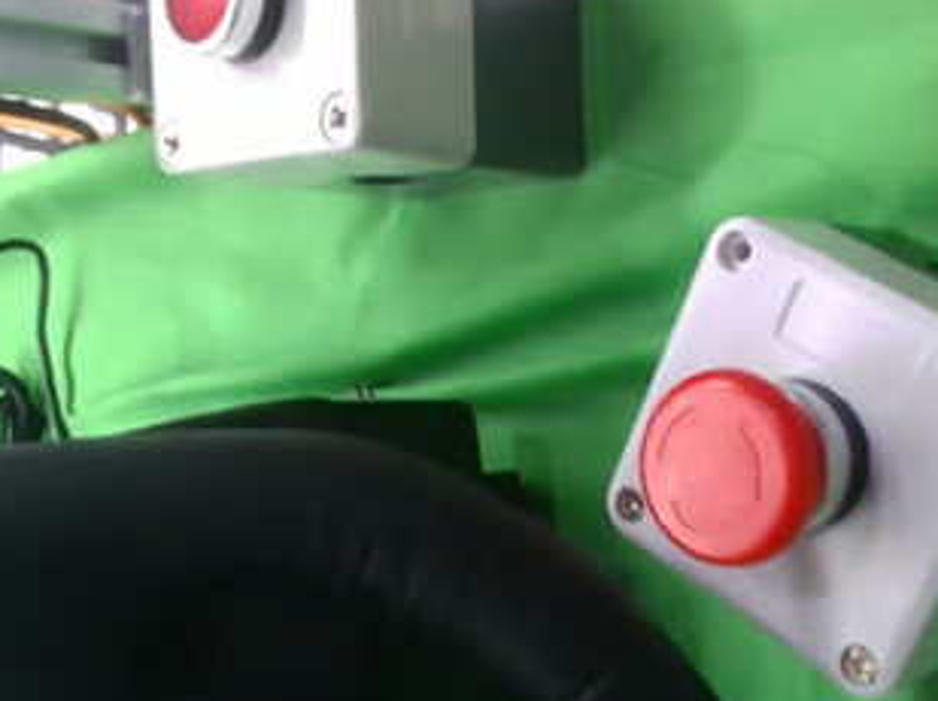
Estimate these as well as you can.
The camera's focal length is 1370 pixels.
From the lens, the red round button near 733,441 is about 229 millimeters away.
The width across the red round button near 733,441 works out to 33 millimeters.
